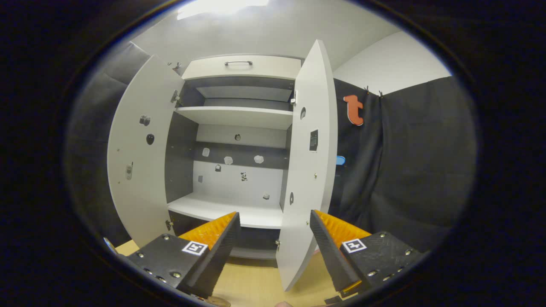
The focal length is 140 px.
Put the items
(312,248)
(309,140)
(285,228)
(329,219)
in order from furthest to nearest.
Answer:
(285,228)
(309,140)
(312,248)
(329,219)

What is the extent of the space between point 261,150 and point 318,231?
2.041 ft

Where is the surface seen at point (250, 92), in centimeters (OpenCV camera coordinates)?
(-11.2, -35.7, 59.7)

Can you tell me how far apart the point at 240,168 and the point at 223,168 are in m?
0.10

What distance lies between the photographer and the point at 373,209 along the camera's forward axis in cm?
80.3

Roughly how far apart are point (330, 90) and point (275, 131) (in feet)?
1.77

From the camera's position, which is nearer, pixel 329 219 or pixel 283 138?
pixel 329 219

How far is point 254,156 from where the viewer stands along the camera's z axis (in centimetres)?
70.7

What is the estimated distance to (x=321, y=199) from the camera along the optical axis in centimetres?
17.9

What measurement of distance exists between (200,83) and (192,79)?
60mm

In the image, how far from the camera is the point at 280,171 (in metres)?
0.72

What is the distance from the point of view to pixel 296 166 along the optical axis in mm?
353

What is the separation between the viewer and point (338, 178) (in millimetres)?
845

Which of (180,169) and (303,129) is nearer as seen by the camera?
(303,129)

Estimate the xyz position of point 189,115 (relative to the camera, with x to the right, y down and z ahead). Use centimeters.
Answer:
(-37.2, -20.6, 49.8)

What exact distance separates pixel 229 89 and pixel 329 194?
0.64 metres

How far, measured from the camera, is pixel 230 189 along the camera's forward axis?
0.70 m

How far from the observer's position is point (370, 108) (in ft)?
2.73

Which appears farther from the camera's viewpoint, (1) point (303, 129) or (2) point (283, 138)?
(2) point (283, 138)

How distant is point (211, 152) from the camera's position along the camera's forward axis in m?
0.69

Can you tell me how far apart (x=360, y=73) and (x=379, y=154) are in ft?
4.00

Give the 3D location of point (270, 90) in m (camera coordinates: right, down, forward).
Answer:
(-0.015, -0.348, 0.561)

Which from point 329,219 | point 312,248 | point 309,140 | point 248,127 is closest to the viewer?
point 329,219
